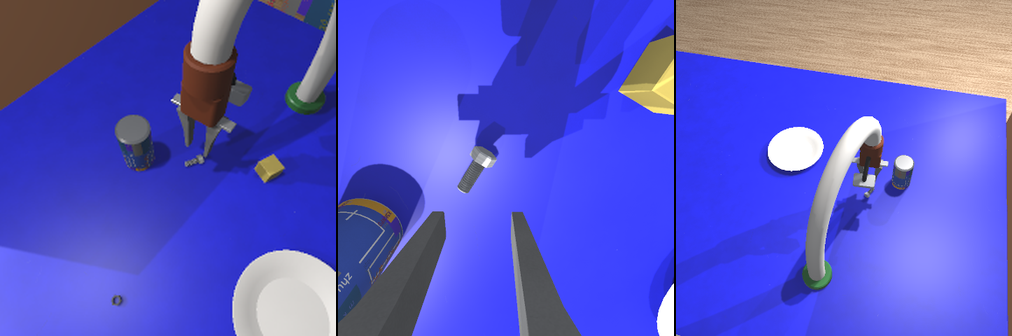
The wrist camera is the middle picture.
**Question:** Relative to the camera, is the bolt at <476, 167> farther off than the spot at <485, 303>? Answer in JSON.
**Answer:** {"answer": false}

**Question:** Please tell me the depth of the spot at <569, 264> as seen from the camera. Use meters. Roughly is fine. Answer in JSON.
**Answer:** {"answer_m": 0.23}

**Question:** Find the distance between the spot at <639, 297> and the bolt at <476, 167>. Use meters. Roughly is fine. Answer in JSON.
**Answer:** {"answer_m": 0.26}

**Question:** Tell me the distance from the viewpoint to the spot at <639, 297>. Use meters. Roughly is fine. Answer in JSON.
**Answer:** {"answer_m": 0.25}

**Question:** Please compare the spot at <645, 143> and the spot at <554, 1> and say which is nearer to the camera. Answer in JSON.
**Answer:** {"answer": "spot at <554, 1>"}

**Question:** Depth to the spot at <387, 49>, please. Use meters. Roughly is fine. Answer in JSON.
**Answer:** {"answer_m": 0.14}

